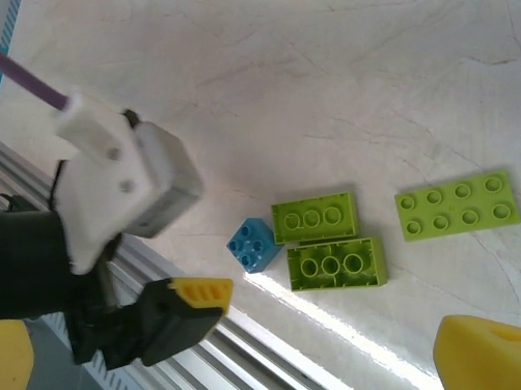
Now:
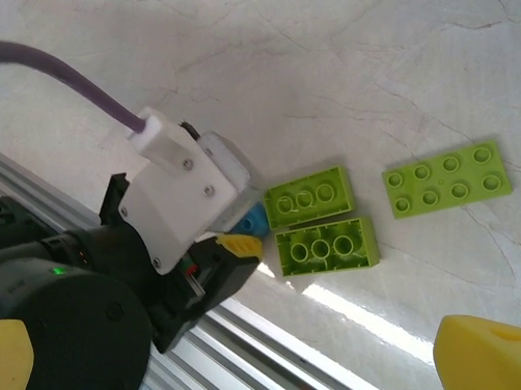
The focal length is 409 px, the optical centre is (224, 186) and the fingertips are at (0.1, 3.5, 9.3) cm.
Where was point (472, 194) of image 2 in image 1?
[482, 221]
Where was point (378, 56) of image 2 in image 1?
[396, 84]
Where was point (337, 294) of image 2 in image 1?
[344, 311]
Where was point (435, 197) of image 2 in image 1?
[445, 222]
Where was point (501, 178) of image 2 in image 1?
[511, 208]
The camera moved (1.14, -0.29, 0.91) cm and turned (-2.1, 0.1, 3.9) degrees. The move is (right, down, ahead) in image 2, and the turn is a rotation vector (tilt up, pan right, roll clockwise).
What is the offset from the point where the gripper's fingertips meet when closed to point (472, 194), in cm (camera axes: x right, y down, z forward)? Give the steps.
Match in image 1: (482, 221)
Lens distortion: small
With the camera's turn undone = (482, 221) rotated by (2.1, -0.1, -3.9) degrees = (482, 188)
Disparity in x = 482 - 472 = 10 px
Pixels from centre = 482 - 224 = 258 px
Depth = (focal length × move right - pixels from centre × move ahead) / disparity = (409 × 1.14 - 258 × 0.91) / 10 = (466.26 - 234.78) / 10 = 231.48 / 10 = 23.1 cm
Right of the camera ≈ 14.2 cm
Down from the camera ≈ 0.5 cm
Offset = (right, down, depth) - fingertips = (14.2, 0.5, 23.1) - (0.1, 3.5, 9.3) = (14.1, -3.0, 13.8) cm
Between the fingers? no
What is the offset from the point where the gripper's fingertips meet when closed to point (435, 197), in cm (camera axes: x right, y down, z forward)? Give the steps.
Match in image 1: (445, 222)
Lens distortion: small, but the parallax is too slight for a reliable depth
Estimated depth ≈ 24.0 cm
Right of the camera = (x - centre x) × depth / focal length = (435 - 224) × 24.0 / 409 = 12.4 cm
Down from the camera = (y - centre y) × depth / focal length = (197 - 186) × 24.0 / 409 = 0.6 cm
Offset = (right, down, depth) - fingertips = (12.4, 0.6, 24.0) - (0.1, 3.5, 9.3) = (12.3, -2.9, 14.7) cm
Between the fingers? no
